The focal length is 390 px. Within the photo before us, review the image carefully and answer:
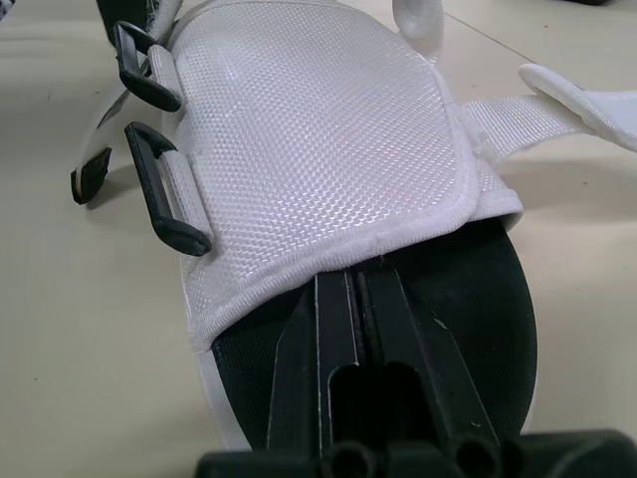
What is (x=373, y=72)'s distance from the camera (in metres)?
0.119

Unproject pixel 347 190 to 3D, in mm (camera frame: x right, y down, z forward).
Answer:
(6, -12, 92)

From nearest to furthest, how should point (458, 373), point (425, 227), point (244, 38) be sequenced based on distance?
point (458, 373), point (425, 227), point (244, 38)

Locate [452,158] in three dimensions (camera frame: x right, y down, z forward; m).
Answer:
(0.036, -0.022, 0.105)

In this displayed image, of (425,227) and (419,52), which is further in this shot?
(419,52)

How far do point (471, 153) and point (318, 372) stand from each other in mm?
81

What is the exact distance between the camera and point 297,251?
0.084 m

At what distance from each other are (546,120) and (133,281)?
0.157 metres

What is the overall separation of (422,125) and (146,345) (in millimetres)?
102

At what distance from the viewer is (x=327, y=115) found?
4.17 inches

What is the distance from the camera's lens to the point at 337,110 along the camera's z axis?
107 millimetres

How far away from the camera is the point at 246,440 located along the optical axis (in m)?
0.087

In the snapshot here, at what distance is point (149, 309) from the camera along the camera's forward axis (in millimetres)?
121

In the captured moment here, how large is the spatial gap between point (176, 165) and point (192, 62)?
0.138 feet

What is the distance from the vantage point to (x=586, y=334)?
0.121m

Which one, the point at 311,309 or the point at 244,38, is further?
the point at 244,38

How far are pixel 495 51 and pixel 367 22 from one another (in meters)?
0.207

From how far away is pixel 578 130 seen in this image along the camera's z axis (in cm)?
13.9

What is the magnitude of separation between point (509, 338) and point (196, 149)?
9.7cm

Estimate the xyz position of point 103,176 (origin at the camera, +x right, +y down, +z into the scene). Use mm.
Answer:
(-86, -25, 153)

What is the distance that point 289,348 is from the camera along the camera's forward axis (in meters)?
0.068

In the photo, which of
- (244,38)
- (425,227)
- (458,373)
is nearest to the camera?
(458,373)

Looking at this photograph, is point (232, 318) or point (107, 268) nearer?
point (232, 318)
